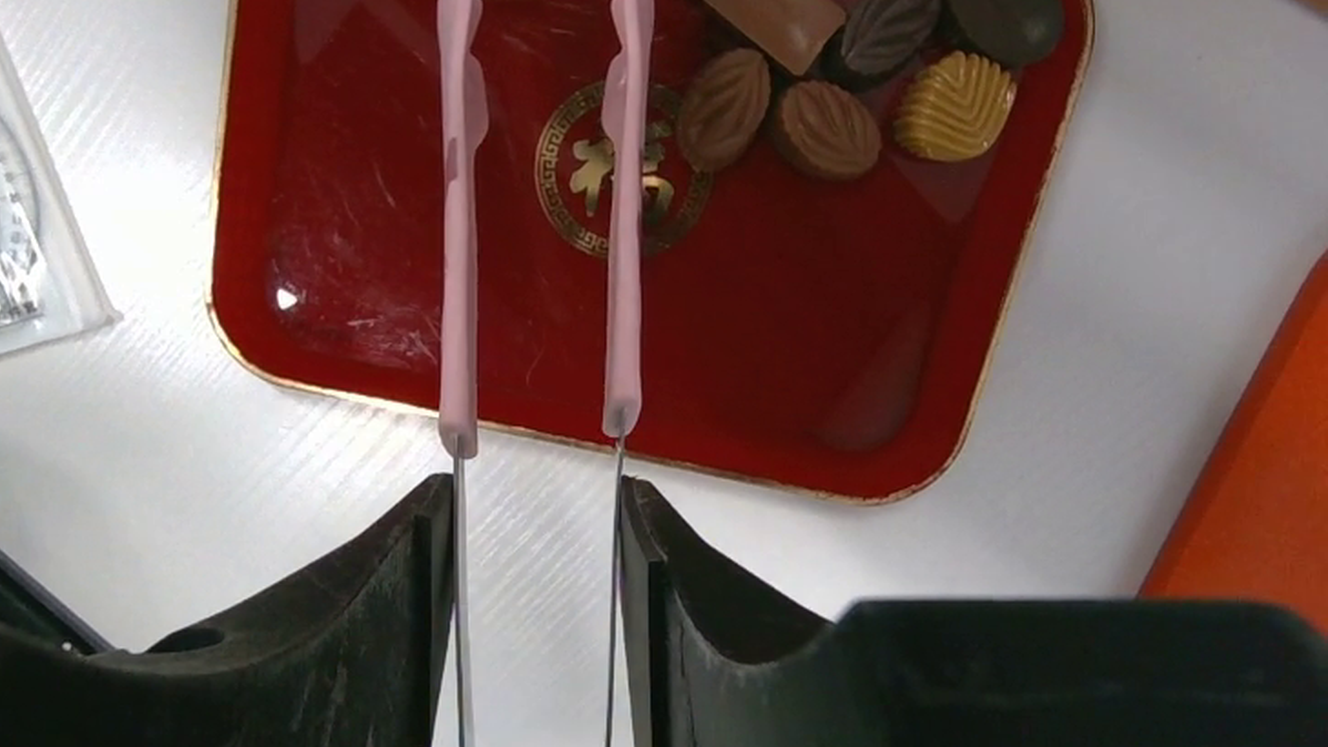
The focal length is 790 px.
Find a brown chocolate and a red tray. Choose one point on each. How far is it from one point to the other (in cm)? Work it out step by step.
Brown chocolate: pixel (724, 108), depth ≈ 22.7 cm
Red tray: pixel (826, 288), depth ≈ 25.3 cm
Difference across the image ≈ 6.1 cm
Depth difference = 25.3 − 22.7 = 2.6 cm
Straight-line distance = √(difference across the image² + depth difference²) = √(6.1² + 2.6²) = 6.6 cm
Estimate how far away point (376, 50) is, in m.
0.243
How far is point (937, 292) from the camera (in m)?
0.251
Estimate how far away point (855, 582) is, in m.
0.276
